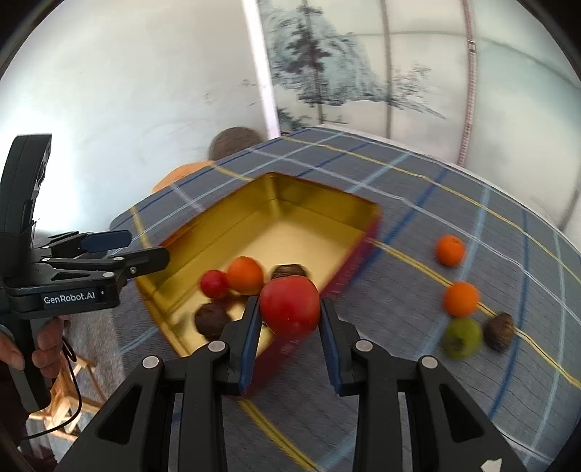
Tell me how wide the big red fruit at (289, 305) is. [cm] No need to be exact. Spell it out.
Three centimetres.
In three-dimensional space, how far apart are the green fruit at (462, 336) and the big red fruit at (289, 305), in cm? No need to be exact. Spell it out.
Fifteen centimetres.
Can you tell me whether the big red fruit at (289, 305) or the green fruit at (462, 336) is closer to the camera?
The big red fruit.
